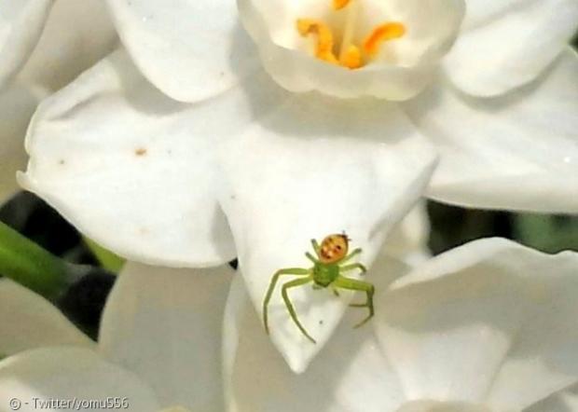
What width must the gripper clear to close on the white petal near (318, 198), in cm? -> Best guess: 1.4 cm.
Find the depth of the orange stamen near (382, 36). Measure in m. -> Its depth is about 0.124 m.
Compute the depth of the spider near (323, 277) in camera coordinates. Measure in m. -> Its depth is about 0.112 m.
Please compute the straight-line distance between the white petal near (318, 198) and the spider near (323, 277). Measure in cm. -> About 0.7 cm, straight-line.
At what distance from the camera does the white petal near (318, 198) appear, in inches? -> It's about 4.6 in away.
